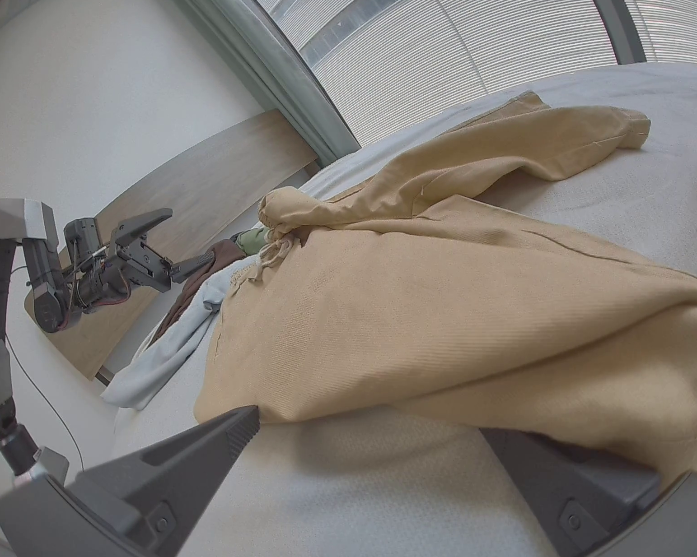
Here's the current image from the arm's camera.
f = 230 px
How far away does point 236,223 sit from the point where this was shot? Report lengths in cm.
102.3

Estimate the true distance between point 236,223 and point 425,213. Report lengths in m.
1.071

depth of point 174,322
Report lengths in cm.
39.1

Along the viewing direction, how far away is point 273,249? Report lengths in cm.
32.1

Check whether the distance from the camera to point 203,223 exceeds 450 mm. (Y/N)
Y

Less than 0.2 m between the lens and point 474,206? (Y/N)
Y

